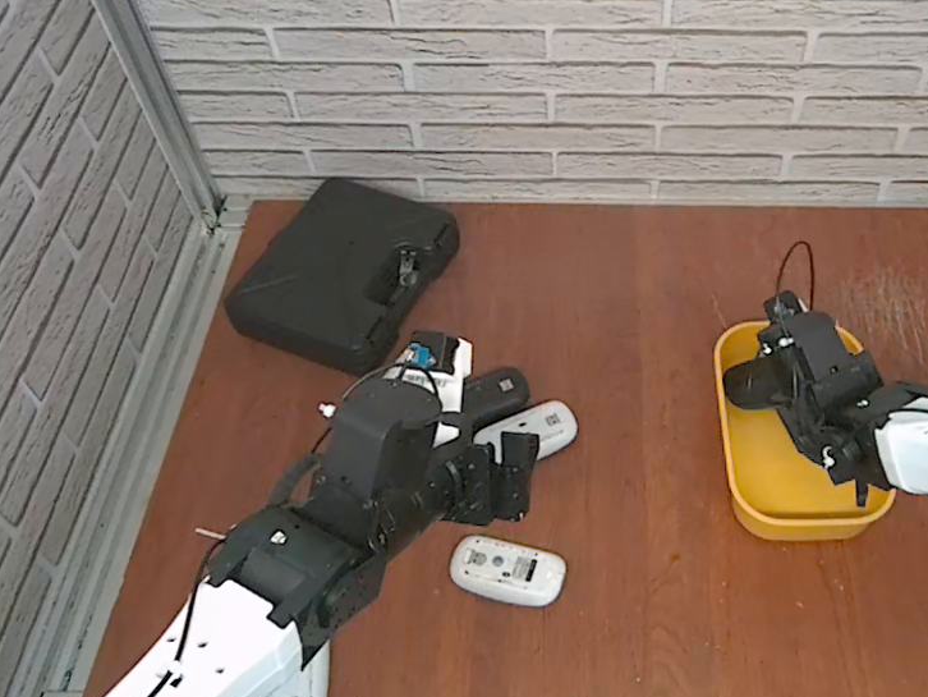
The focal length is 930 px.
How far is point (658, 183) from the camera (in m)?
1.245
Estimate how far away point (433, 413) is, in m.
0.601
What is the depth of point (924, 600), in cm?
90.2
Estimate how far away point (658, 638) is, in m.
0.879
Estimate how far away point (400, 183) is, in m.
1.248
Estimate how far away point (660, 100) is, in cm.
114.5
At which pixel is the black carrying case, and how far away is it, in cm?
(332, 285), 107.0 cm
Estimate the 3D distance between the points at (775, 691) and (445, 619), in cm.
31.6
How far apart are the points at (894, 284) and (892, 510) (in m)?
0.357
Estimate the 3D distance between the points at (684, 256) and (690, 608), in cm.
45.8
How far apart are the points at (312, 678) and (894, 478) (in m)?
0.538
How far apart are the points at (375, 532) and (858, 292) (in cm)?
74.4
